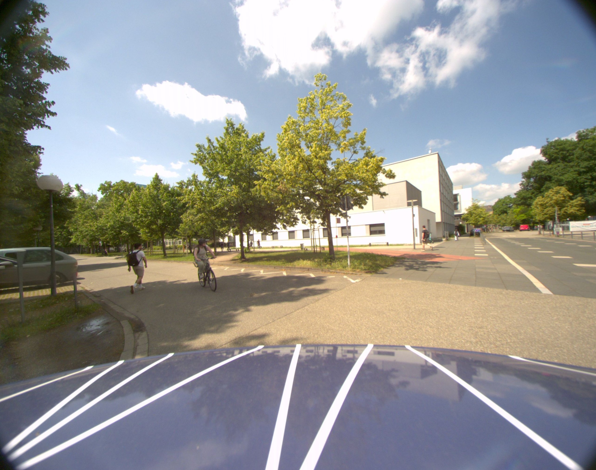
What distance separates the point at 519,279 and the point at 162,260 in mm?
23576

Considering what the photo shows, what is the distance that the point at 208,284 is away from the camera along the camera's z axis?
724 centimetres

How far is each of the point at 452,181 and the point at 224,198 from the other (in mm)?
70265

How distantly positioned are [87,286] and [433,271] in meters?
15.2

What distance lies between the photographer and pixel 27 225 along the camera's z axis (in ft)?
53.5

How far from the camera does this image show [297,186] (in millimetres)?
9436

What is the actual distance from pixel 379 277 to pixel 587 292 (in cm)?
481

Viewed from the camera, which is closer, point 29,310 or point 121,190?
point 29,310

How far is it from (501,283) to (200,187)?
50.4 feet

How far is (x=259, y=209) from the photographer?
14215 mm

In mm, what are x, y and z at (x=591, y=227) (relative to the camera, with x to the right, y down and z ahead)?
(52050, -1309, 37333)

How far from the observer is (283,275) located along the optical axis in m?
9.07

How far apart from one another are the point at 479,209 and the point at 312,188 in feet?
130

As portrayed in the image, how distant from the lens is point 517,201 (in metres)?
51.9

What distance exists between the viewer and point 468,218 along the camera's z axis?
38090 mm

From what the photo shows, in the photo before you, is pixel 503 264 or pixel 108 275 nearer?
pixel 503 264

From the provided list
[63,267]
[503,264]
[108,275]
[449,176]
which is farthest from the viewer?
[449,176]

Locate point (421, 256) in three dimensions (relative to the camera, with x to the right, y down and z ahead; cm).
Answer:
(763, 130, 1307)

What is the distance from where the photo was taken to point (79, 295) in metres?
8.02

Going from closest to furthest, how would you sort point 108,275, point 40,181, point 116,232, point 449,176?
point 40,181 → point 108,275 → point 116,232 → point 449,176

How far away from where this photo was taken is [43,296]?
8.14m

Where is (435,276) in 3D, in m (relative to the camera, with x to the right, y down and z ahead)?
(4.80, 1.44, 7.37)

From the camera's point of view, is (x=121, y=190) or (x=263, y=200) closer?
(x=263, y=200)
